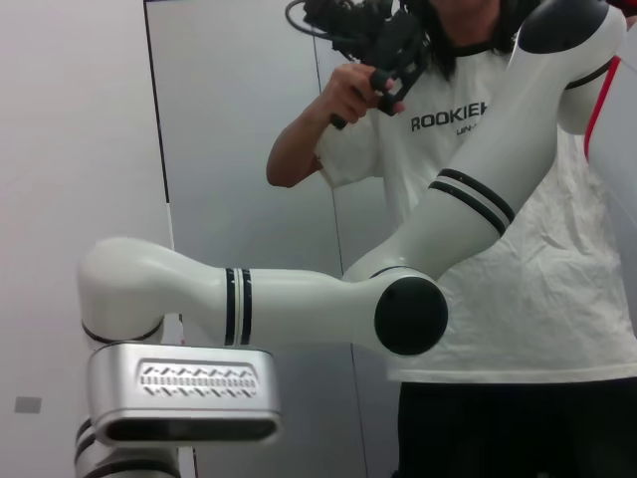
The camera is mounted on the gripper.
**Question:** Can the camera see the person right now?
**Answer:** yes

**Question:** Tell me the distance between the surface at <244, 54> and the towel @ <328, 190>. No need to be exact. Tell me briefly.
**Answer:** I don't see the towel anywhere in the frame.

